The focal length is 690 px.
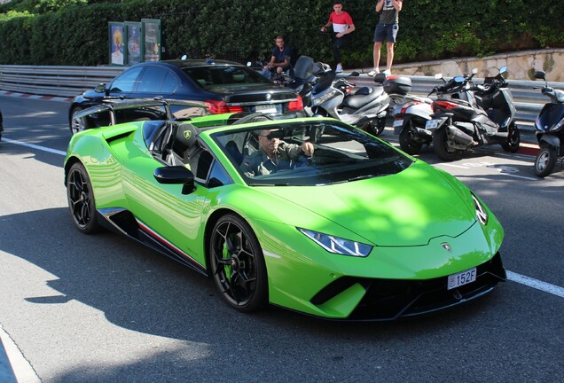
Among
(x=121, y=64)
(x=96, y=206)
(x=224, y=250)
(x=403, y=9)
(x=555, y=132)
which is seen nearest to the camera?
(x=224, y=250)

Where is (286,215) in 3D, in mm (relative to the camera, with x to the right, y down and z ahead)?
(31, 155, 4383)

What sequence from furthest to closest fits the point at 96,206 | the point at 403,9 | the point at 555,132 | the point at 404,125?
1. the point at 403,9
2. the point at 404,125
3. the point at 555,132
4. the point at 96,206

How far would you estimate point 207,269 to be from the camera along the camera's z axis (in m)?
5.02

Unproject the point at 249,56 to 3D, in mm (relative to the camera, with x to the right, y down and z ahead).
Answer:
(-975, -4073, 20766)

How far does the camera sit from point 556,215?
6848 mm

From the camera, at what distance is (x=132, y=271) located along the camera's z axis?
573 cm

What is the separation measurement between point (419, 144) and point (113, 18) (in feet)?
63.7

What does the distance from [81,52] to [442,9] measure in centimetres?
1684

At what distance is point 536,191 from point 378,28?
846cm

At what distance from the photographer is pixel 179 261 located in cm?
532

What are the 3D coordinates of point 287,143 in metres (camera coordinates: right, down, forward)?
(0.05, -0.38, 5.39)

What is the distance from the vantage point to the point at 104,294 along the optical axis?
5230 millimetres

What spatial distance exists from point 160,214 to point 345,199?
1656mm

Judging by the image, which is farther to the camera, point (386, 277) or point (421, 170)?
point (421, 170)

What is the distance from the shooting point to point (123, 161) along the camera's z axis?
20.0 feet

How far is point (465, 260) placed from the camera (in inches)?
167

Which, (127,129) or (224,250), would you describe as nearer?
(224,250)

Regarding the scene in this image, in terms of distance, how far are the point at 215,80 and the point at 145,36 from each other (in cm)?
1429

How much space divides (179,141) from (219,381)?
103 inches

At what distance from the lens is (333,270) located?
401cm

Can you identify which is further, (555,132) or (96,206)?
(555,132)

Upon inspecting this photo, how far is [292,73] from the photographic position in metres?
16.8
